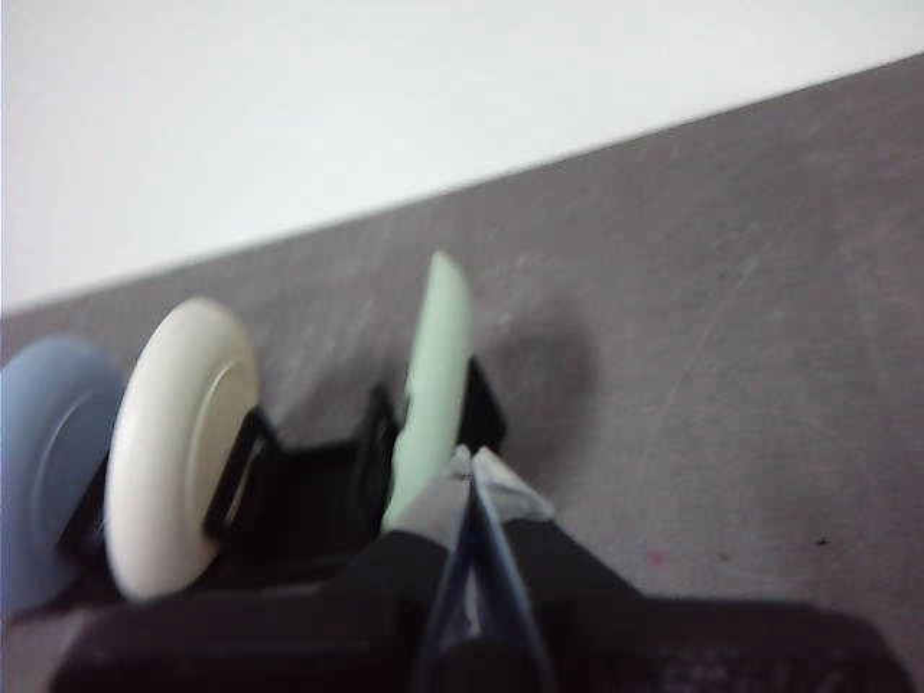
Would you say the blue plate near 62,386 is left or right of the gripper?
Left.
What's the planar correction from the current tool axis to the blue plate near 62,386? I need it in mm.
Left 283 mm, then down 118 mm.
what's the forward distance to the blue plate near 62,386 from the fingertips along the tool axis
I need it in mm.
Around 297 mm.
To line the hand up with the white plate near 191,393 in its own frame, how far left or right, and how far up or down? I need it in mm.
Left 161 mm, then down 90 mm.
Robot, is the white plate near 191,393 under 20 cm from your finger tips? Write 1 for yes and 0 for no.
0
